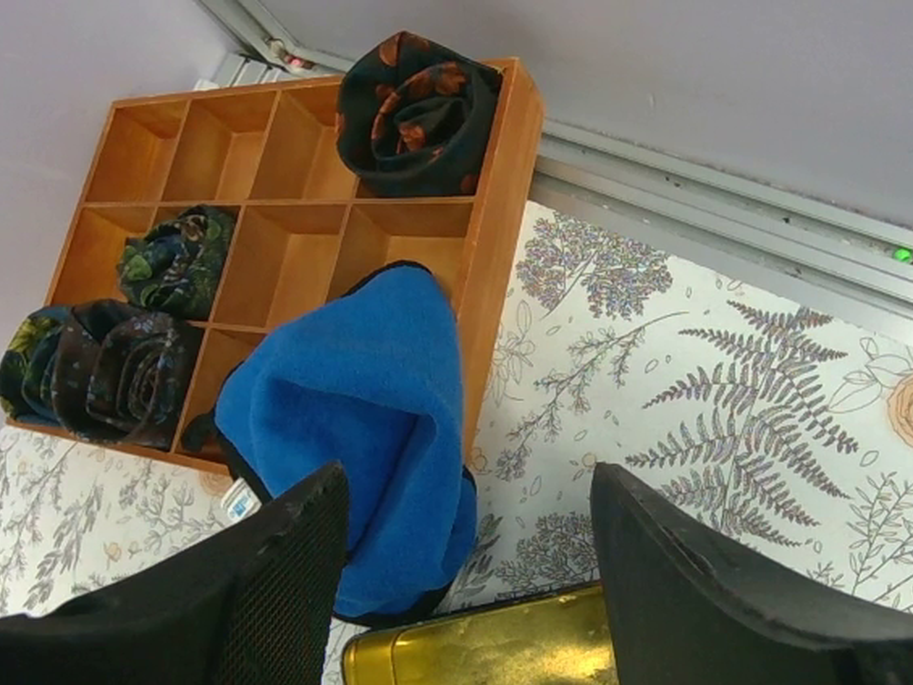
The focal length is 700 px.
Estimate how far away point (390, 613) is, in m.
0.380
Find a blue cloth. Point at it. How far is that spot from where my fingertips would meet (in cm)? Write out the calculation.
Where the fingertips would meet: pixel (471, 481), depth ~ 14.9 cm
Blue cloth: pixel (341, 395), depth ~ 31.8 cm
Ahead = object depth - fingertip depth = 31.8 - 14.9 = 16.9 cm
Right of the fingertips ~ -6.0 cm
Down from the fingertips ~ -1.9 cm
Distance = sqrt(ahead**2 + right**2 + down**2) = sqrt(16.9**2 + (-6.0)**2 + (-1.9)**2) = 18.0 cm
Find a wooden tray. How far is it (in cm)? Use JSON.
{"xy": [228, 149], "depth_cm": 53.0}
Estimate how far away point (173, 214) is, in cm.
48.7
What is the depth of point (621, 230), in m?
0.403
